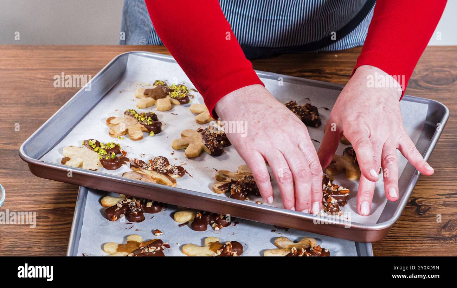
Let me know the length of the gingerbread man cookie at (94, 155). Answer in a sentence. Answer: The actual length of the gingerbread man cookie at (94, 155) is close to 8 centimeters.
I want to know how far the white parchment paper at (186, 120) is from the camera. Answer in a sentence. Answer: The depth of the white parchment paper at (186, 120) is 87 centimeters.
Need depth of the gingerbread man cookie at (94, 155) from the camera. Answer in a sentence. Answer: The distance from the camera to the gingerbread man cookie at (94, 155) is 78 centimeters.
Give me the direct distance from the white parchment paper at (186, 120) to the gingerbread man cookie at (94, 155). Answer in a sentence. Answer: The distance from the white parchment paper at (186, 120) to the gingerbread man cookie at (94, 155) is 15 centimeters.
